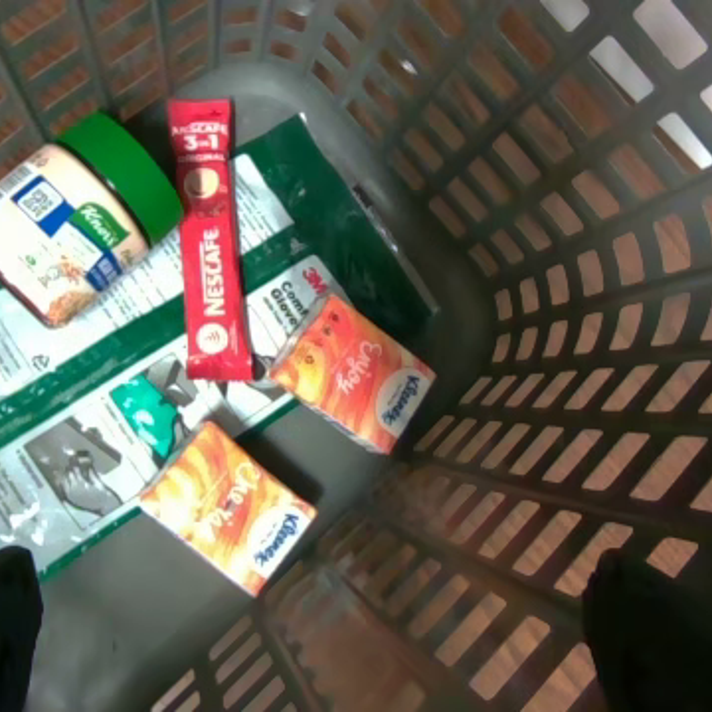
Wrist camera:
### Suppose the image is cut down the middle and the two halves trade places. Would the orange packet at <216, 501> then sit in the left-hand half?
No.

### If only the right half of the picture were blacked out, would the orange packet at <216, 501> be mostly blacked out too?
No.

